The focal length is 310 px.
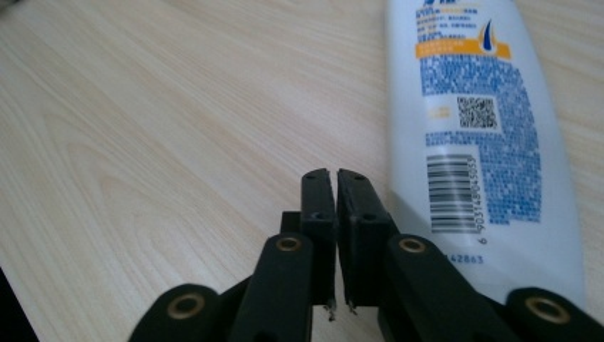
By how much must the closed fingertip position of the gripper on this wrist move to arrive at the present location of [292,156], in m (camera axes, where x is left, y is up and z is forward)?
(0.013, 0.014, 0.043)

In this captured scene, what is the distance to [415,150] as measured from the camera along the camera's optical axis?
112mm

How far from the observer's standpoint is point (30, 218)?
177 mm

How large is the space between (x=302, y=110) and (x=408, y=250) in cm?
11.2

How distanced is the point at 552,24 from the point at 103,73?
0.271m

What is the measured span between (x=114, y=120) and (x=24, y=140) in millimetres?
70

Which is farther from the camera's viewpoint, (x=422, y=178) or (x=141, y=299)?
(x=141, y=299)

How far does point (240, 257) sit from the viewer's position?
14.0 cm

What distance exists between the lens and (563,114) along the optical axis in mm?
133

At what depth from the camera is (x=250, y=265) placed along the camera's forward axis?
0.138m

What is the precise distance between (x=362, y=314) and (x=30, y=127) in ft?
0.802

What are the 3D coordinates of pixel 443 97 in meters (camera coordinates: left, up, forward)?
(-0.050, 0.026, 0.109)

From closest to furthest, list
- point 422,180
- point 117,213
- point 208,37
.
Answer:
point 422,180 < point 117,213 < point 208,37

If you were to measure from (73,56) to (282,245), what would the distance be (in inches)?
10.13

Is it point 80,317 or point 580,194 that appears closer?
point 580,194

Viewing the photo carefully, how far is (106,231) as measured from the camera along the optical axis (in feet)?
0.531

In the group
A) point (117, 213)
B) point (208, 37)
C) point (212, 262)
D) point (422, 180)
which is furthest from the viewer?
point (208, 37)

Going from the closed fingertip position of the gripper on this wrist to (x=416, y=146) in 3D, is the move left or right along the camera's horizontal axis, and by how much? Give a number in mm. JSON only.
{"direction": "right", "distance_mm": 33}

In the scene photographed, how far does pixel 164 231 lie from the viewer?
15.4 centimetres

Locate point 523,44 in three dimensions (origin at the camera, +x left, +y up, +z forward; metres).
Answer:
(-0.086, 0.049, 0.119)

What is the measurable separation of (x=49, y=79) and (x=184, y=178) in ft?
0.520

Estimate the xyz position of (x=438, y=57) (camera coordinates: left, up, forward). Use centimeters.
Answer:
(-5.1, 4.2, 11.5)

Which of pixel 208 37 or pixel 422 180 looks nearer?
pixel 422 180

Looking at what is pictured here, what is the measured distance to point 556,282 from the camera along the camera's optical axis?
3.08 inches

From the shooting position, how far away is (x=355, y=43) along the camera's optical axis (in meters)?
0.175

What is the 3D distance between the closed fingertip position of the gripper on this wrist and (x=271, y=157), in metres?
0.053

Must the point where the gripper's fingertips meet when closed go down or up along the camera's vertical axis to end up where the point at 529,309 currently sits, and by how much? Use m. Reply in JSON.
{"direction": "down", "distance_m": 0.017}
